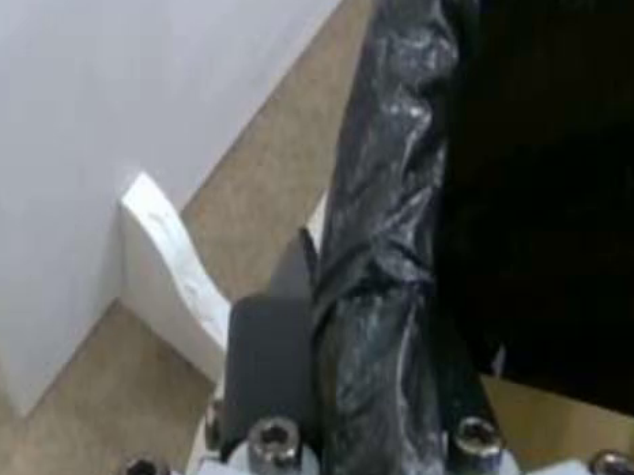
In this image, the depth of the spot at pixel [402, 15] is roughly 4.6 inches.
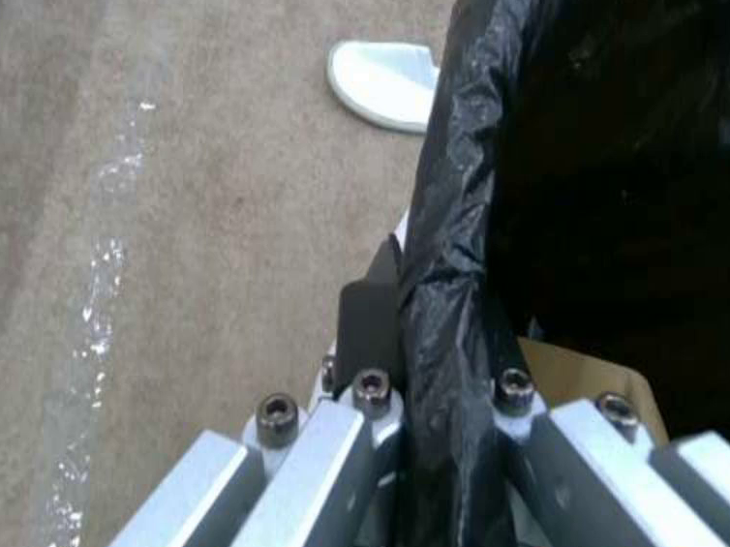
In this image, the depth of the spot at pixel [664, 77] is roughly 7.0 inches.
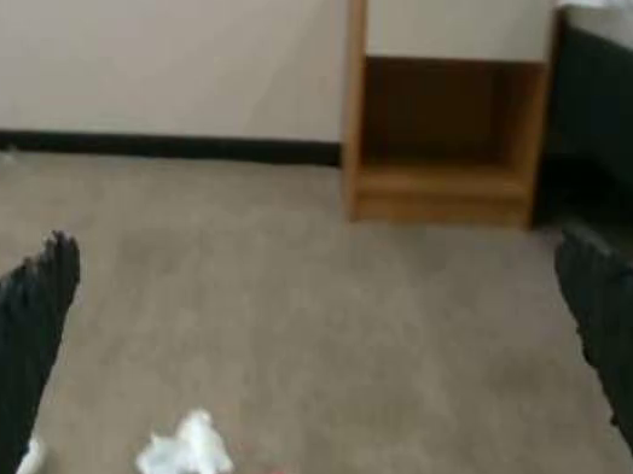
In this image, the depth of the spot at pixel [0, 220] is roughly 47.5 inches.
